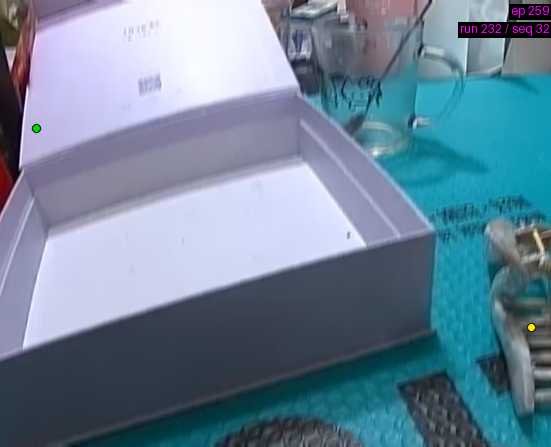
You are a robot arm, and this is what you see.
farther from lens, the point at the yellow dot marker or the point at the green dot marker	The point at the green dot marker
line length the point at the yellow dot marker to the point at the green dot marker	374 mm
